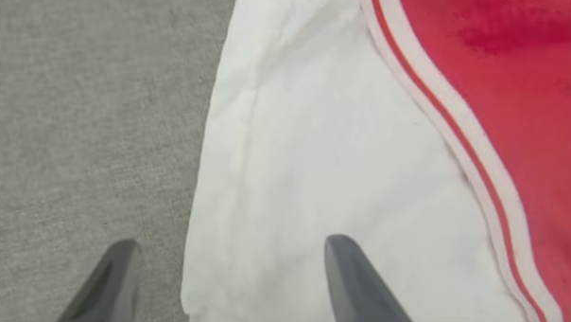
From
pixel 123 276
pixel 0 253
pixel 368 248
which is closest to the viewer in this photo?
pixel 123 276

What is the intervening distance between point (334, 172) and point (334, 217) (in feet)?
0.055

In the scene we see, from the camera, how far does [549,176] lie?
0.189 meters

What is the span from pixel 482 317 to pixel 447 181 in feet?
0.174

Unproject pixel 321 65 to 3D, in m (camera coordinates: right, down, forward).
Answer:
(0.014, -0.037, 0.189)

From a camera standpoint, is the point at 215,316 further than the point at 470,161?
No

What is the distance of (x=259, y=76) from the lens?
0.181 metres

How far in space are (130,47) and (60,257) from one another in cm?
8.3

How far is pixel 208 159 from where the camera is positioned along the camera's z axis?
166 millimetres

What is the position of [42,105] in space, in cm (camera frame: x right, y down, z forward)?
(-8.7, -2.0, 16.3)

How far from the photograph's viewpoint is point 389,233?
0.564ft

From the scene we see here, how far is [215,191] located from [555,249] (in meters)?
0.131

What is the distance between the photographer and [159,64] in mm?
177

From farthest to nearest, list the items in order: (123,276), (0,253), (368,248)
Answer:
(368,248)
(0,253)
(123,276)

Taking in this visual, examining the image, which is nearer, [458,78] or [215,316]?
[215,316]

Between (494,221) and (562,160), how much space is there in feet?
0.134

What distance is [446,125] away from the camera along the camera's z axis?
0.189m

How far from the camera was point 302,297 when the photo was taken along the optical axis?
15.8cm

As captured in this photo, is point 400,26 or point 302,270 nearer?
point 302,270

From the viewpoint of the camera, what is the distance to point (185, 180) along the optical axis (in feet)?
0.535

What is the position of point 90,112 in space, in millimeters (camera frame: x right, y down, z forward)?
(-70, -18, 165)

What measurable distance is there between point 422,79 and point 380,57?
0.062 ft

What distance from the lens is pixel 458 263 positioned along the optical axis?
17.4cm
